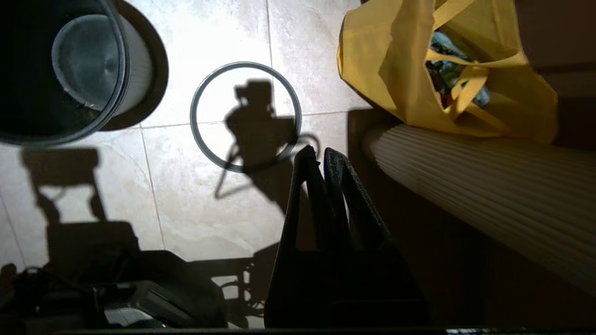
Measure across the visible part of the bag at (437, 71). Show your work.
Actual size ≈ 36.9 cm
Edge pixels: (339, 71), (533, 71)
Size in pixels = 533 − 339 = 194 px
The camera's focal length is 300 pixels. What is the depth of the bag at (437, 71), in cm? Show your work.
Depth = focal length × actual size / size in pixels = 300 × 36.9 / 194 = 57.1 cm
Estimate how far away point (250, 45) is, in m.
0.661
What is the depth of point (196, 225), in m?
0.740
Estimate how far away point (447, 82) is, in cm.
49.0
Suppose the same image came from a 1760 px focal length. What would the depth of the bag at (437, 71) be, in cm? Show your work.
Depth = focal length × actual size / size in pixels = 1760 × 36.9 / 194 = 334.8 cm
